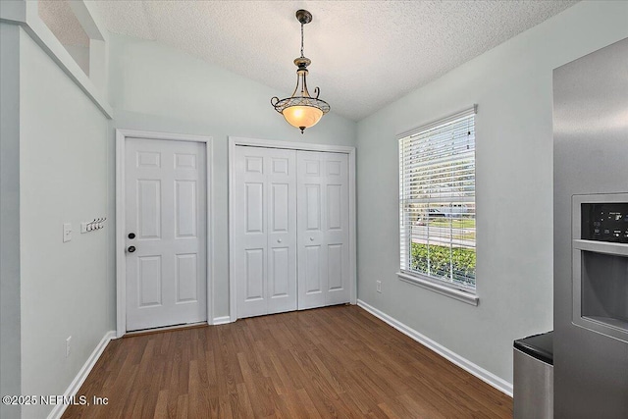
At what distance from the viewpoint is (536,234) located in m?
1.95

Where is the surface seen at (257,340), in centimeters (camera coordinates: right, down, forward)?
(-55, 127, 302)

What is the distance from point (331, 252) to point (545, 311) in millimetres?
2432

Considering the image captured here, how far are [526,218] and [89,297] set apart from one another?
3355mm

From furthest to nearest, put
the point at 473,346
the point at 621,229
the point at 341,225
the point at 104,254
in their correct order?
the point at 341,225, the point at 104,254, the point at 473,346, the point at 621,229

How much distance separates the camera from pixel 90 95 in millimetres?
2484

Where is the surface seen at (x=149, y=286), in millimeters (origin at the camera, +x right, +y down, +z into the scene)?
(-1724, 803, 3256)

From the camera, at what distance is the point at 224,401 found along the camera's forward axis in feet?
6.77

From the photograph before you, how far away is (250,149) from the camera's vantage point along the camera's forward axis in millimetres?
3611

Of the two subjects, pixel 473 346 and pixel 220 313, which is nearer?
pixel 473 346

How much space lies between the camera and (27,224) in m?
1.59

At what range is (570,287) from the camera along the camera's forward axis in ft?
3.52

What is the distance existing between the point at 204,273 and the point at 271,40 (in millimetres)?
2459

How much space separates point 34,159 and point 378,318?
10.8 ft

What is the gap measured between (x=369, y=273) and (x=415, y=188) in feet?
4.29

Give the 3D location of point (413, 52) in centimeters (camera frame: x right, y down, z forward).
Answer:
(79, -124, 246)

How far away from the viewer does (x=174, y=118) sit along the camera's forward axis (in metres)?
3.29

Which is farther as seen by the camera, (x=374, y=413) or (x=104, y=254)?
(x=104, y=254)

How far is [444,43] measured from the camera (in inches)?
90.3

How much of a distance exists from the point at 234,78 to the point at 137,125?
3.76 ft

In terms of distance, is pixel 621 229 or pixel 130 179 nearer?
pixel 621 229

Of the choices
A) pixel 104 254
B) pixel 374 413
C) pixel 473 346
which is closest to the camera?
pixel 374 413

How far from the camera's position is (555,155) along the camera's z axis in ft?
3.71
